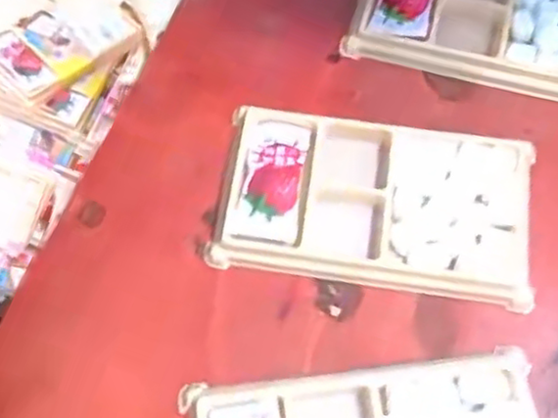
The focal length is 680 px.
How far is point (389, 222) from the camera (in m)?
0.292
